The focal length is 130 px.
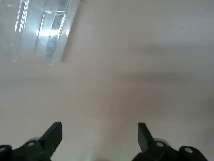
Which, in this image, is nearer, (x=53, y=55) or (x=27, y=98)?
(x=53, y=55)

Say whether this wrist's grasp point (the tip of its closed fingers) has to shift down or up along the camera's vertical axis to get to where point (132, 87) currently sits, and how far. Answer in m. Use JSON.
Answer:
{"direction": "up", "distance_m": 0.028}

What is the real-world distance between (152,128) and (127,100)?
0.180 metres

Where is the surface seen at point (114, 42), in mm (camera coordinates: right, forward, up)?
(26, 472, 144)

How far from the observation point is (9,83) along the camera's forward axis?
0.544m

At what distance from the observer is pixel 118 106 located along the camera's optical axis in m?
0.551

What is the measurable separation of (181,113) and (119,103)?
0.874 feet

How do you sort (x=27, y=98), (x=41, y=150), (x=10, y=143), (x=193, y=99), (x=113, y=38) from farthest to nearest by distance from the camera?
(x=10, y=143) → (x=27, y=98) → (x=193, y=99) → (x=113, y=38) → (x=41, y=150)

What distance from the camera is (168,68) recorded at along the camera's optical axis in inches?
19.30

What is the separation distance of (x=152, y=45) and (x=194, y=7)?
0.174m

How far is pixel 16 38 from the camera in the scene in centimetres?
48.1

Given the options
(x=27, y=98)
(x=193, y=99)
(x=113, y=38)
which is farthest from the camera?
(x=27, y=98)

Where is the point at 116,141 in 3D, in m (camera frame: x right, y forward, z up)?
(0.041, 0.609, -0.277)

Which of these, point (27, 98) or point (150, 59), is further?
point (27, 98)

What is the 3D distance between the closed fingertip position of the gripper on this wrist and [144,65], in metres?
0.384

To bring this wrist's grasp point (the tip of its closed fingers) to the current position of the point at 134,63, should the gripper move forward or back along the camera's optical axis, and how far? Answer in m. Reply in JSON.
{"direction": "forward", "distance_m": 0.336}

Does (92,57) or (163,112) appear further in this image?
(163,112)

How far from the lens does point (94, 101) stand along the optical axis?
0.549 metres

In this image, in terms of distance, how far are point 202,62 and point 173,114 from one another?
0.774 ft

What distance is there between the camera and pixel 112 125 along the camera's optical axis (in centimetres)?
58.3

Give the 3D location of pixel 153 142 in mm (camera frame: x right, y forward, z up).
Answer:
(36, 101, -47)

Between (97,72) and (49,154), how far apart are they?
41.2 centimetres

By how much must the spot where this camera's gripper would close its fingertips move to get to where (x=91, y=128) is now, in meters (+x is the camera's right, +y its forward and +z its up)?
(-0.064, 0.438, -0.161)

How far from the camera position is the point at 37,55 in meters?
0.500

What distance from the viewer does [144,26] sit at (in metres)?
0.449

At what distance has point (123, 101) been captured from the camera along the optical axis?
54.2cm

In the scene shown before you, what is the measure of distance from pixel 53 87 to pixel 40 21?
0.252m
